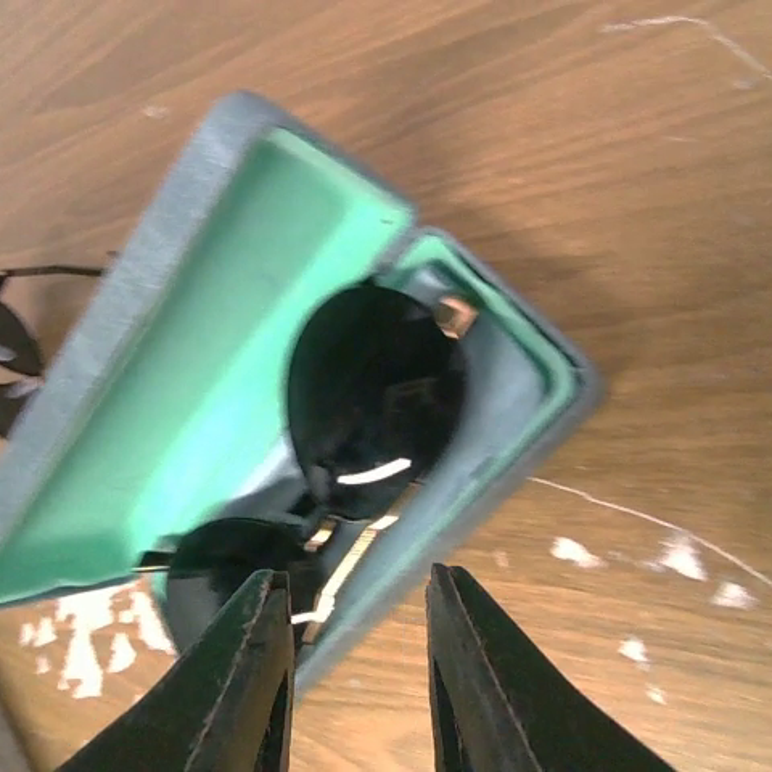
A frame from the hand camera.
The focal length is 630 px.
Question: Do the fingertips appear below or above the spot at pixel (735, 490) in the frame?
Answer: The fingertips appear below the spot at pixel (735, 490) in the frame.

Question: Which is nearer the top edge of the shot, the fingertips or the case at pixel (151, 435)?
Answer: The case at pixel (151, 435) is nearer the top of the shot than the fingertips.

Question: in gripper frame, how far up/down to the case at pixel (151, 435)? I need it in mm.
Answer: The TCP, moving up or down in the gripper's frame to center on the case at pixel (151, 435), needs to go 23 millimetres down.

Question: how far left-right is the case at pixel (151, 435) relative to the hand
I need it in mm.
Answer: The side offset from the fingertips to the case at pixel (151, 435) works out to 61 millimetres to the left.

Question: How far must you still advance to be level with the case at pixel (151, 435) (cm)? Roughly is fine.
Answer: For the fingertips to be even with the case at pixel (151, 435), the arm must advance 9 centimetres.

